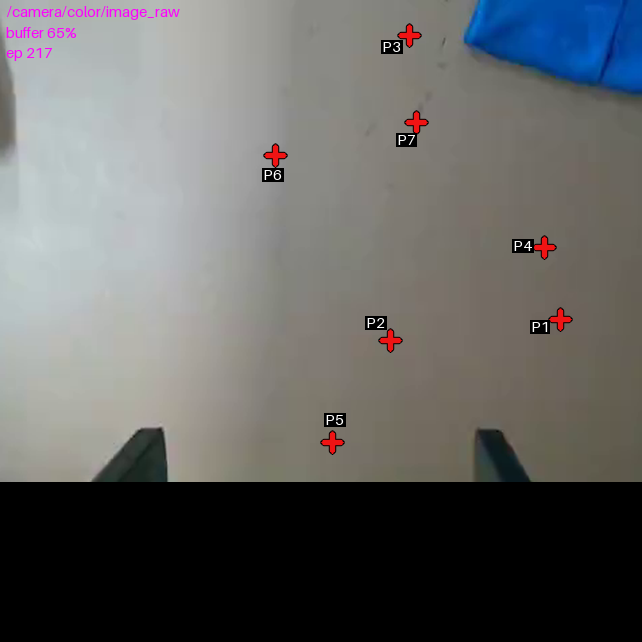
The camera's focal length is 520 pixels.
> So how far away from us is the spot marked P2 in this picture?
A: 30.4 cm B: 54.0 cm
B
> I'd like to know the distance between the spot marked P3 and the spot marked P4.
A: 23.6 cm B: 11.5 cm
A
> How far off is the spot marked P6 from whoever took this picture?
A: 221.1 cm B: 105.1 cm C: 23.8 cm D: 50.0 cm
D
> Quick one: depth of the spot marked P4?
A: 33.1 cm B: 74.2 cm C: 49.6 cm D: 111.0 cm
C
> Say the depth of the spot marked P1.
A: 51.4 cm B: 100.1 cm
A
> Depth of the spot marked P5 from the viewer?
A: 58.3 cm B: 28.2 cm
A
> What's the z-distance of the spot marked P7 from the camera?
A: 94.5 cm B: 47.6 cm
B
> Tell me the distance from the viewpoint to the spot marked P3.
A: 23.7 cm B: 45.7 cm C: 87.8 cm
B
